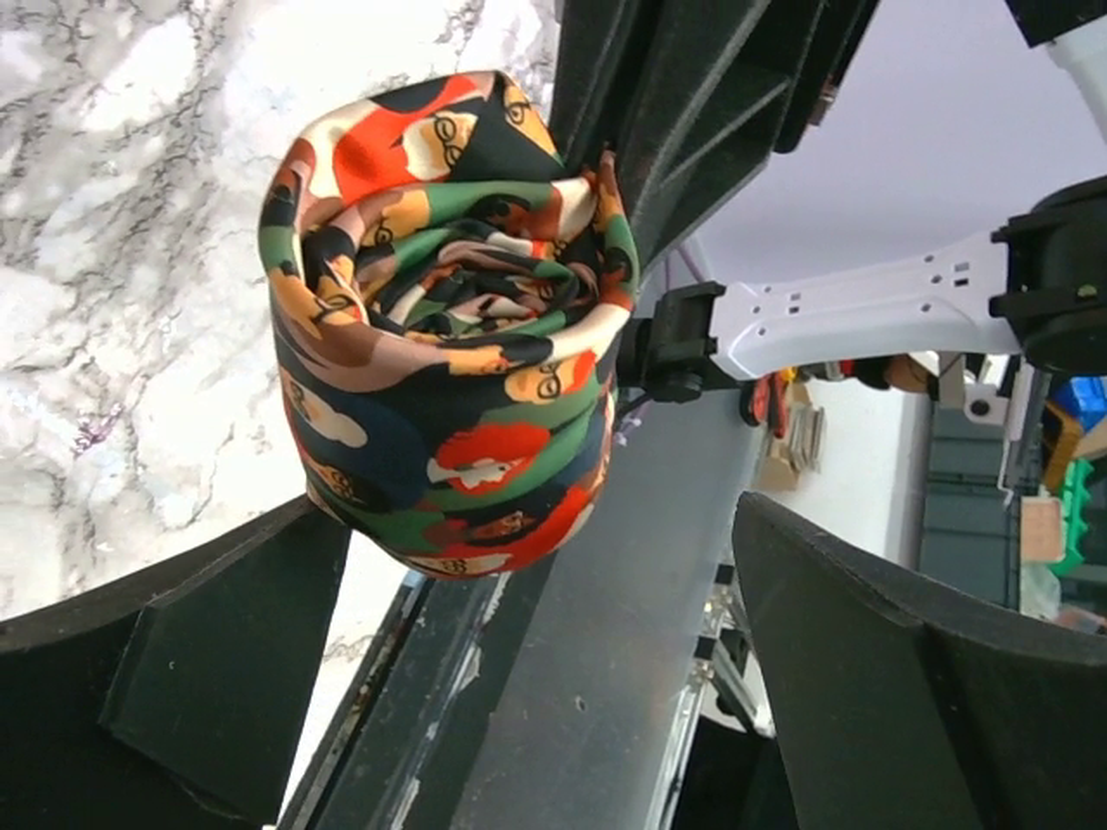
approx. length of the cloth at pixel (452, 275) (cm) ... 8.5
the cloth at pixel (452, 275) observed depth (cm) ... 12.1
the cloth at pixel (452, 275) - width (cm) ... 5.6
